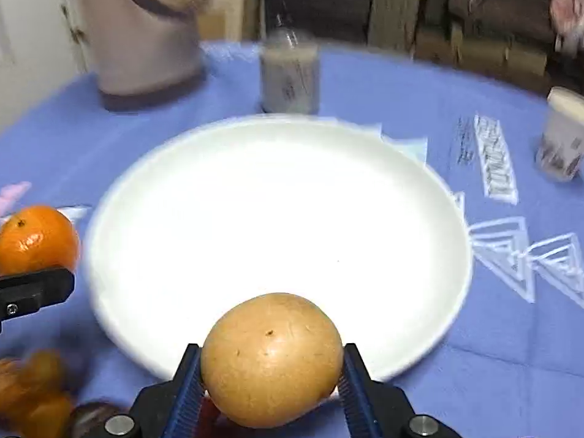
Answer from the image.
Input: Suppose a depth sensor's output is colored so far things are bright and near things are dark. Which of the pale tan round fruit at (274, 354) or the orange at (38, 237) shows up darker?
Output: the pale tan round fruit
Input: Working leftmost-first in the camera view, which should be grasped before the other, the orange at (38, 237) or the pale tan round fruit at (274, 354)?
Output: the orange
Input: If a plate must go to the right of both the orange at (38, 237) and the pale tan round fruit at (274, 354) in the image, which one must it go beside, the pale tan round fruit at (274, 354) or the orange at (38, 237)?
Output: the pale tan round fruit
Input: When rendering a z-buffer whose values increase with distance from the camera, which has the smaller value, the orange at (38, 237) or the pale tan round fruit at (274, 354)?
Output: the pale tan round fruit
